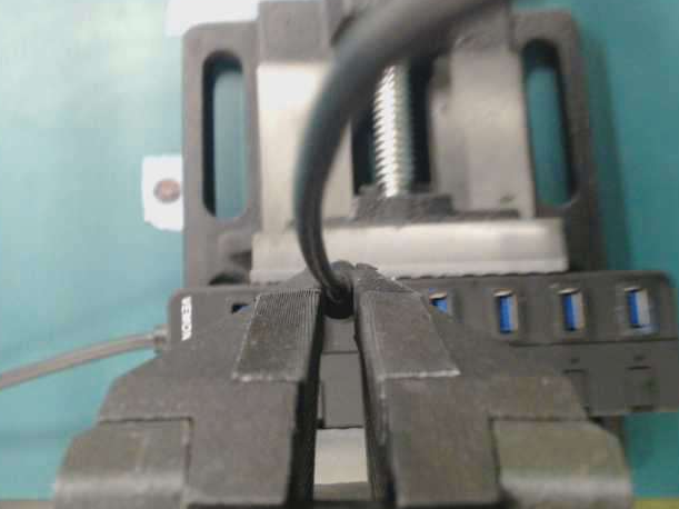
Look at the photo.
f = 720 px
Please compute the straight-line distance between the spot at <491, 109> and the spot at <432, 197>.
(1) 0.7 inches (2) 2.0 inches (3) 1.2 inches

2

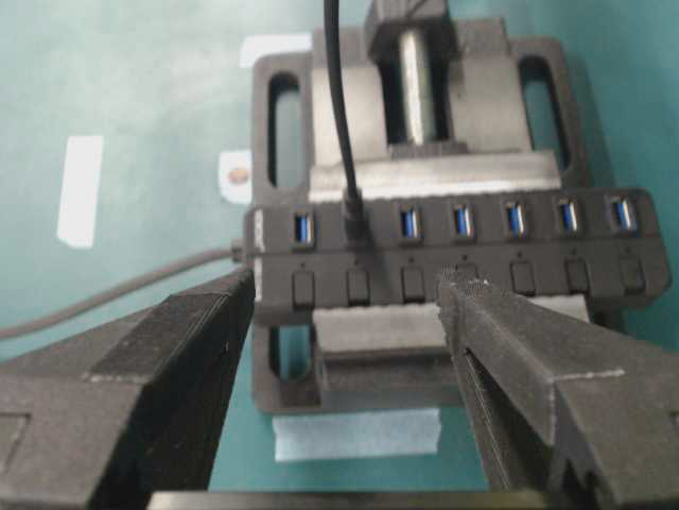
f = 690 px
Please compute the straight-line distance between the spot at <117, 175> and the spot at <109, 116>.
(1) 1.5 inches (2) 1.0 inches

1

